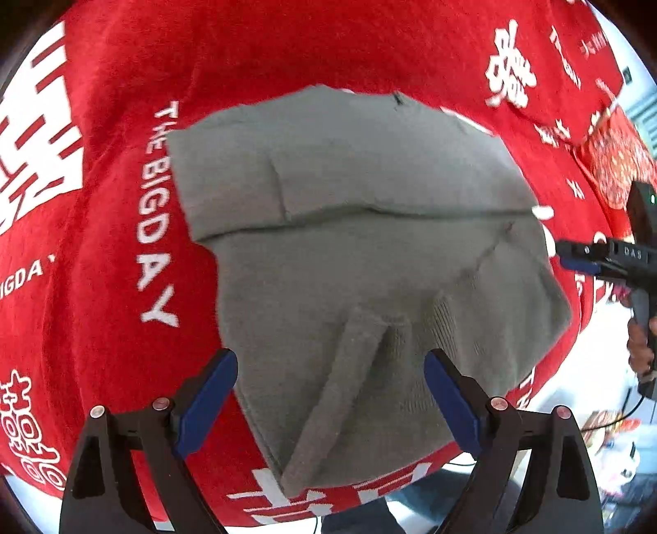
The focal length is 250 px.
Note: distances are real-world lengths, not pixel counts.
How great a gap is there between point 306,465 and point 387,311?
0.140 metres

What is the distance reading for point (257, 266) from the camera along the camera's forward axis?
0.660ft

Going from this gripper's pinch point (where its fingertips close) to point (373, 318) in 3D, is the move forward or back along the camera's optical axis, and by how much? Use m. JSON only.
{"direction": "forward", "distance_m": 0.069}

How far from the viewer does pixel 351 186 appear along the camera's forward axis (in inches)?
9.38

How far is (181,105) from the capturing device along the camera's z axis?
256mm

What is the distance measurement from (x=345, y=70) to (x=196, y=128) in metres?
0.228

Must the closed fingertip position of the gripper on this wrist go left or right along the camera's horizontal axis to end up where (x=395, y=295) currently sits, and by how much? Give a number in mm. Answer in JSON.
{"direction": "right", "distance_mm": 59}

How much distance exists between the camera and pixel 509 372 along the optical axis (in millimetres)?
201

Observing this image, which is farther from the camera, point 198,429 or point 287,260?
point 287,260

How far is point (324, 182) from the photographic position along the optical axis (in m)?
0.234

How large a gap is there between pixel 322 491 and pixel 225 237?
26.0 cm

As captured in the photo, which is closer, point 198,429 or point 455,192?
point 198,429

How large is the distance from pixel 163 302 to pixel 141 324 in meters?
0.033

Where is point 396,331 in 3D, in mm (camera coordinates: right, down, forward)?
(57, 42, 198)

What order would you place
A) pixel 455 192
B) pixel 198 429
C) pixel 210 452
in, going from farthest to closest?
pixel 455 192 → pixel 210 452 → pixel 198 429

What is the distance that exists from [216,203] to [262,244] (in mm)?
60

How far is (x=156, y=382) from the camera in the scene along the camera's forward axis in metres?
0.176

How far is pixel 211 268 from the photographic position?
21.1 cm

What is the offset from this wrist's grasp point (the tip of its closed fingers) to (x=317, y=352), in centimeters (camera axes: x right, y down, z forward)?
(-0.7, 2.1, 6.0)

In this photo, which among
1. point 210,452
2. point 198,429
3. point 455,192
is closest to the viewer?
point 198,429

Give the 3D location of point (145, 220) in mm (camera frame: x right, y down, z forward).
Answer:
(-196, -64, 216)

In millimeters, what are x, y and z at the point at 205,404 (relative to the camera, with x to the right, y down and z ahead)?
(-46, 47, 78)

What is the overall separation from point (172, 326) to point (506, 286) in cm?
34.7

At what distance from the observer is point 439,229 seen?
0.816ft

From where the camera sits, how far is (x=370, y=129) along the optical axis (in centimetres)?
27.9

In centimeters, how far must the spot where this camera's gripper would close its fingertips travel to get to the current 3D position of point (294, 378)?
7.0
